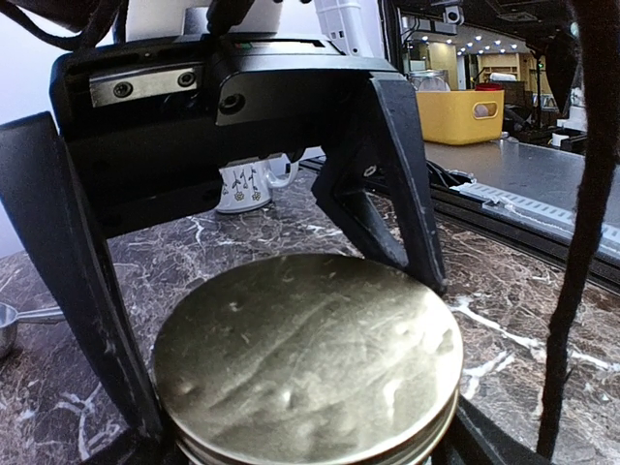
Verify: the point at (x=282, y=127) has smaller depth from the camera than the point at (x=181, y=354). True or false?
false
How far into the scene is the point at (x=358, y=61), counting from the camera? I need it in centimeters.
10.6 centimeters
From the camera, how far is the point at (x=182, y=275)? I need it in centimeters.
28.2 centimeters
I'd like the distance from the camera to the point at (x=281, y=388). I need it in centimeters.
6.6 centimeters
